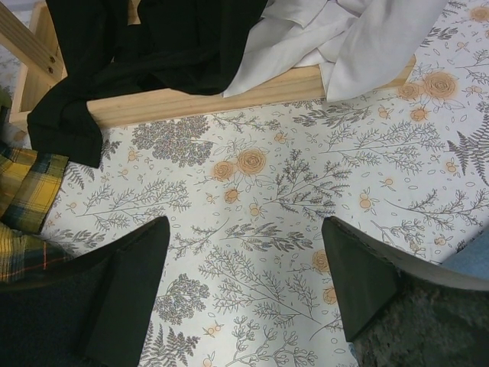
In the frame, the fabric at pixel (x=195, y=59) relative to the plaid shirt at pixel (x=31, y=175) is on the right.
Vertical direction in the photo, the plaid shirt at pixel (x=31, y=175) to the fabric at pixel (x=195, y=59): up.
